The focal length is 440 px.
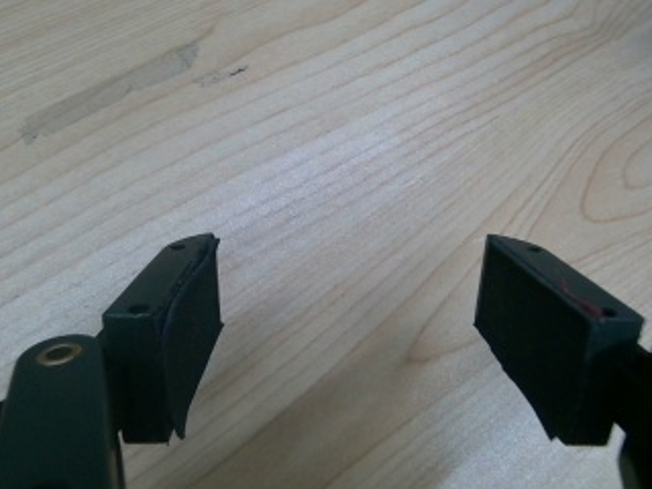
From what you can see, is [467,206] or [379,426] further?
[467,206]

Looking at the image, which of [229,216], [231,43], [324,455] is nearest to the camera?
[324,455]

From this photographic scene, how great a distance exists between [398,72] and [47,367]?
140 mm

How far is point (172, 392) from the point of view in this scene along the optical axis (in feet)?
0.232

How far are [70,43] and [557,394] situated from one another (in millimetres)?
171

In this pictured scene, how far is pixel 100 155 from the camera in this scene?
13.2 cm

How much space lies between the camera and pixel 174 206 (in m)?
0.129

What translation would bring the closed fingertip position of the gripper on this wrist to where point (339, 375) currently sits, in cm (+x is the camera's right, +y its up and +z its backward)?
(-0.1, -2.7, -0.3)

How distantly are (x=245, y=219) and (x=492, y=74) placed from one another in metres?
0.105

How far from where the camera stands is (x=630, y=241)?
14.2 centimetres

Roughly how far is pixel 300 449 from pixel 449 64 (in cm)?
13.7

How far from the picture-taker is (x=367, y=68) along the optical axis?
0.157 metres

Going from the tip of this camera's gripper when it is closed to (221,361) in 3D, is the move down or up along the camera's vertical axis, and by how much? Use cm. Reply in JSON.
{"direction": "down", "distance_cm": 2.3}

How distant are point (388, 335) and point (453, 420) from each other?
27 millimetres

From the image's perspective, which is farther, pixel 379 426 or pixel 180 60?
pixel 180 60

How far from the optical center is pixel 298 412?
113mm

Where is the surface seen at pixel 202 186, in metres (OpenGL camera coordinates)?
(-0.037, 0.018, -0.132)

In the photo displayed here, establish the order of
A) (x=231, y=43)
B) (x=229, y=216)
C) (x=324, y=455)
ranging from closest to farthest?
1. (x=324, y=455)
2. (x=229, y=216)
3. (x=231, y=43)

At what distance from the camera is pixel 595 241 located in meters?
0.141

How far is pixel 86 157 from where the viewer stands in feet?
0.430

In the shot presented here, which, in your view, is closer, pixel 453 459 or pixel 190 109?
pixel 453 459

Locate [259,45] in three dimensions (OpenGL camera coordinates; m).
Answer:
(-0.023, 0.070, -0.155)

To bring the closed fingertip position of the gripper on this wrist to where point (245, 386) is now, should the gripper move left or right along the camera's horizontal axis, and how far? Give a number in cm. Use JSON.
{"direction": "left", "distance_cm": 2.6}

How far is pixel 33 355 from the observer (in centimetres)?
6.3

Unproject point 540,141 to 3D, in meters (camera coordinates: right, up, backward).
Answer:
(0.073, 0.035, -0.153)

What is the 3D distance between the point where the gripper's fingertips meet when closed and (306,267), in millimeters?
17

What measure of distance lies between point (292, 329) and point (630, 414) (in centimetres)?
7.6
